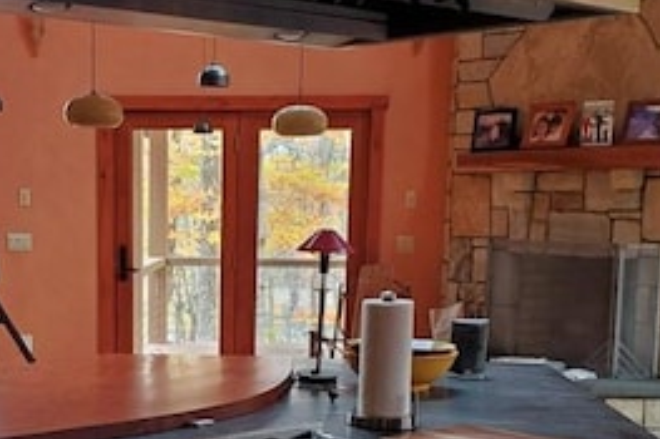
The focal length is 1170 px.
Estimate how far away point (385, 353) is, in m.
2.705
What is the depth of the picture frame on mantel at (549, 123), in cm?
668.4
